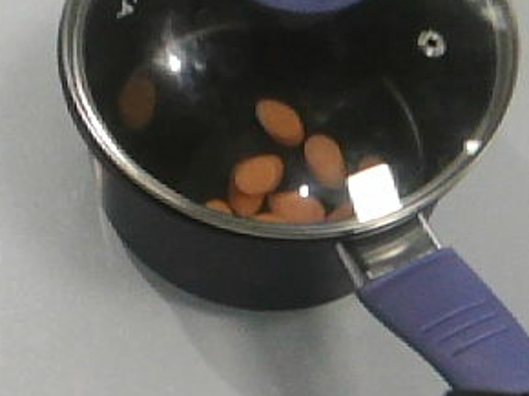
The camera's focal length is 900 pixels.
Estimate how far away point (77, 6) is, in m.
0.352
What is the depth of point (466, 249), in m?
0.410
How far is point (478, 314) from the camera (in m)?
0.294
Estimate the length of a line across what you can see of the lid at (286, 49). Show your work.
Physical span ≈ 17.1 cm
Edge pixels: (61, 49), (515, 49)
Span in pixels = 515 − 61 = 454 px
